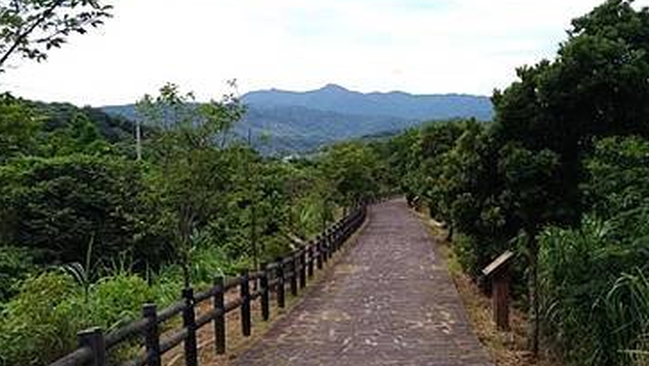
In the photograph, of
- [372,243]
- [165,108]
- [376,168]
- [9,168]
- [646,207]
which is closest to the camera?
[9,168]

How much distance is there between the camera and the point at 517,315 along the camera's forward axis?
12448 millimetres

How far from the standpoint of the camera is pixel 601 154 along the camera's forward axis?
808cm

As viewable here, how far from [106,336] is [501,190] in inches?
218

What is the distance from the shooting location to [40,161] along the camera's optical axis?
18.4 m

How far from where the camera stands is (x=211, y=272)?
16669 millimetres

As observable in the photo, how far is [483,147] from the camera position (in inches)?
384

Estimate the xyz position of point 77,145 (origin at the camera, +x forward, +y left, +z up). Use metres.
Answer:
(27.32, 7.82, 1.18)

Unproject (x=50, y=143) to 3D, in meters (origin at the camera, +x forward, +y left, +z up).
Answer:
(23.07, 7.31, 1.04)

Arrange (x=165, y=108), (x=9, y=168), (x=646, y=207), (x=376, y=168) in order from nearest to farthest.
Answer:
(x=9, y=168)
(x=646, y=207)
(x=165, y=108)
(x=376, y=168)

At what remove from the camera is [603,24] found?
1655cm

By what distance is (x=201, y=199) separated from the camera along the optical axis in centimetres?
1251

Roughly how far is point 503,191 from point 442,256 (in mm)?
14108

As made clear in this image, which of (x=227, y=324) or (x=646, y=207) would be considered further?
(x=227, y=324)

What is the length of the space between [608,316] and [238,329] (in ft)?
19.1

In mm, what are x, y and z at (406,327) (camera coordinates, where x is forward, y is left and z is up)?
(11541, -1130, -1989)

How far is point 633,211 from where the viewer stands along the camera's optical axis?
8094mm

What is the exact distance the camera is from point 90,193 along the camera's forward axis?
18.7 metres

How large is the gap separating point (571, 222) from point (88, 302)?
571 centimetres

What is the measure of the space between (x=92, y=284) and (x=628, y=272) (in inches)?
332

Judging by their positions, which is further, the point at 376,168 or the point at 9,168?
the point at 376,168

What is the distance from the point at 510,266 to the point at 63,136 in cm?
2074

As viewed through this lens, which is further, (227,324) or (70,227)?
(70,227)
